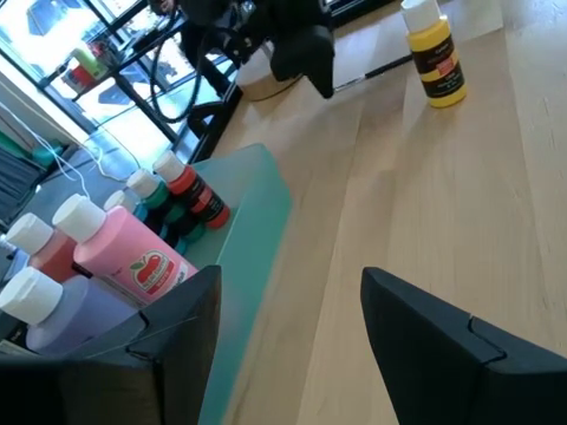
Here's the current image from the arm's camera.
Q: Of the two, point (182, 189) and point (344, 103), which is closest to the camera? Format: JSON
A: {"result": "point (182, 189)"}
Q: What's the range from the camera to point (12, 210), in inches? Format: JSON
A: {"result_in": 144.8}
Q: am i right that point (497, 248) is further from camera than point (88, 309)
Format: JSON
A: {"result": true}
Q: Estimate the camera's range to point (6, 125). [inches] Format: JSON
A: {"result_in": 154.5}
